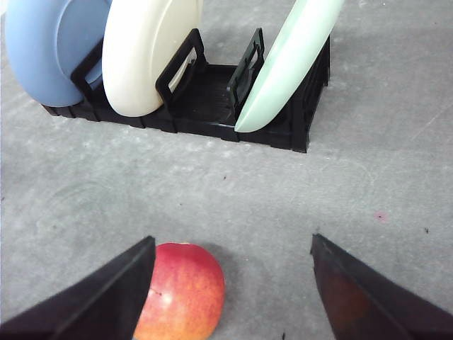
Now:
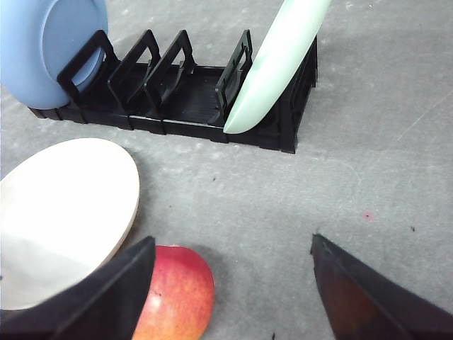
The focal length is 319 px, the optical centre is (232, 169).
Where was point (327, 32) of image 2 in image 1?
[340, 31]
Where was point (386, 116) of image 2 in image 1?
[400, 116]
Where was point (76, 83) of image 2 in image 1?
[88, 81]
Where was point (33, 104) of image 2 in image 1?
[47, 102]
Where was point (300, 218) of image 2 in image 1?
[311, 218]
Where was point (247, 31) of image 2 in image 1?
[259, 29]
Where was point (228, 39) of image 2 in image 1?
[240, 37]
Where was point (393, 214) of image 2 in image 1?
[406, 215]
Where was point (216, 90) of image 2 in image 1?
[228, 88]
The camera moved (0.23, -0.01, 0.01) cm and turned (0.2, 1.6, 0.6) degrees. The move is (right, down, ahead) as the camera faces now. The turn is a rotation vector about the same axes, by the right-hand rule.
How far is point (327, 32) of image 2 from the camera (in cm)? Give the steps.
In image 1: (340, 31)
Lens distortion: small
Without the rotation = (340, 31) rotated by (-0.2, -1.6, -0.6) degrees = (329, 32)
Parallax in x = 329 - 327 = 2 px, too small to triangulate
Estimated depth ≈ 45.3 cm
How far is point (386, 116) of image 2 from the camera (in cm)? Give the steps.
In image 1: (400, 116)
Lens distortion: small
Without the rotation = (400, 116) rotated by (-0.2, -1.6, -0.6) degrees = (388, 116)
Parallax in x = 388 - 386 = 2 px, too small to triangulate
Estimated depth ≈ 34.8 cm
